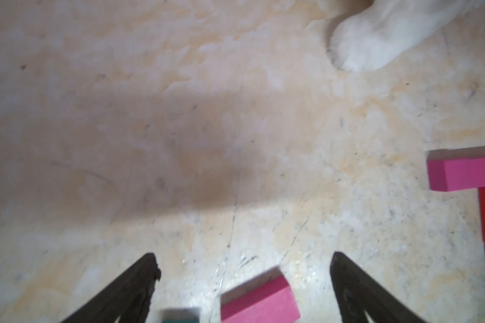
The separation between the fingertips and the red block @ [269, 305] measures 81 millimeters.
